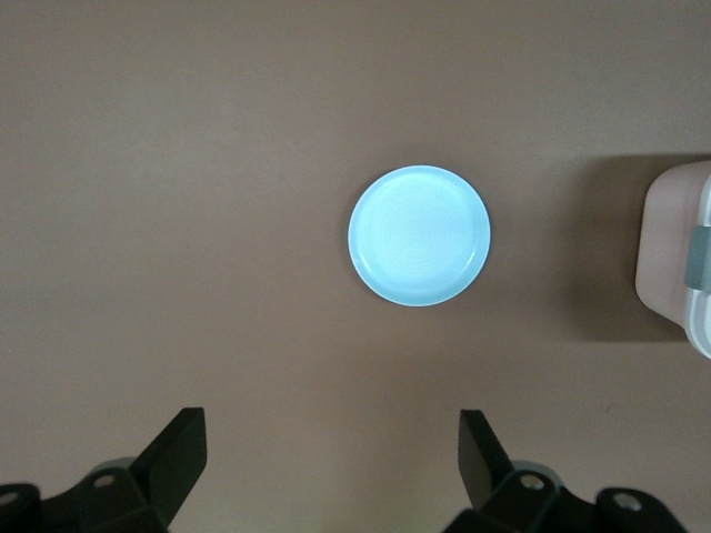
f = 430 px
point [493, 343] camera distance: 614 millimeters
viewer distance to point [107, 121]: 557 millimeters
point-to-point distance point [59, 405]–point [616, 138]: 872 millimeters
point [577, 141] distance to camera: 559 millimeters
